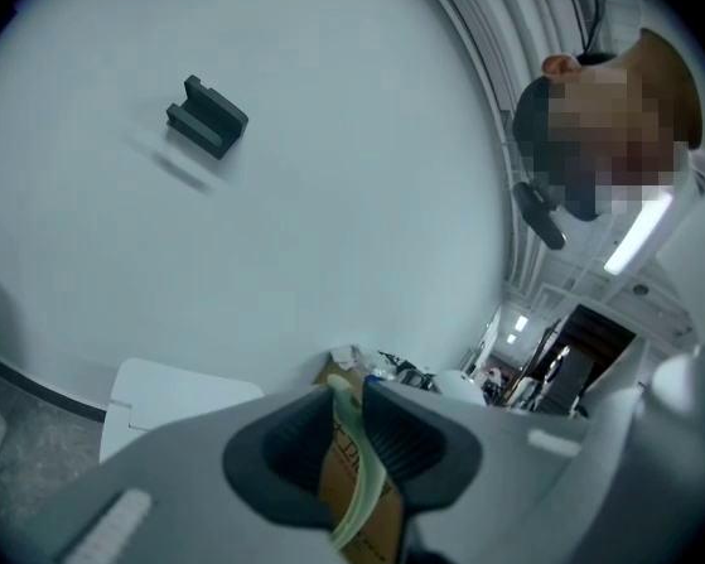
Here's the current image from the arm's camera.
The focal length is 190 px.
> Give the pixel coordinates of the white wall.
<352, 158>
